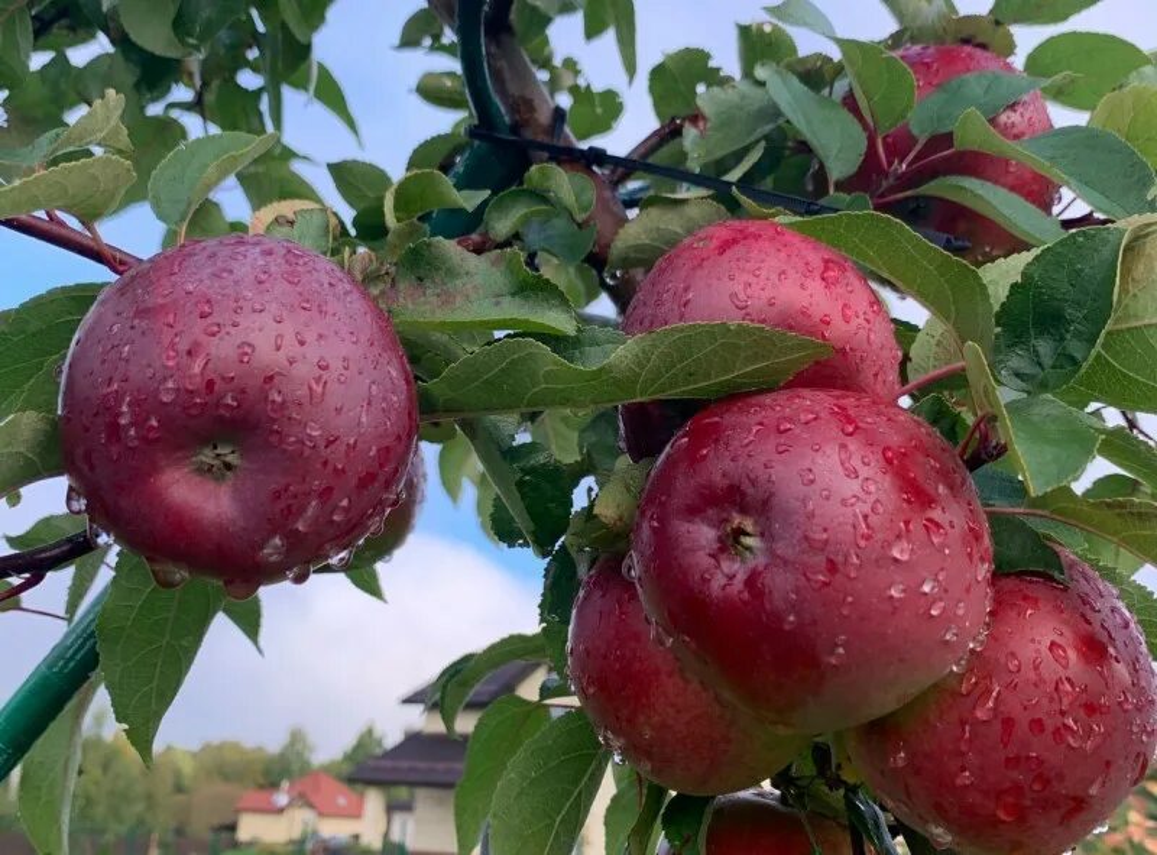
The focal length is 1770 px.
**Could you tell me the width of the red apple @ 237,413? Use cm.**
About 7.2 centimeters

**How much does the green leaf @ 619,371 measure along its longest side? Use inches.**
About 3.4 inches

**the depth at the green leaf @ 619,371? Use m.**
About 0.368 meters

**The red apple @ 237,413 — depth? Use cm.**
About 35.7 centimeters

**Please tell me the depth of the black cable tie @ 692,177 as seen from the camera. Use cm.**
About 48.1 centimeters

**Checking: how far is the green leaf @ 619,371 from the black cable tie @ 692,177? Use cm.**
About 12.8 centimeters

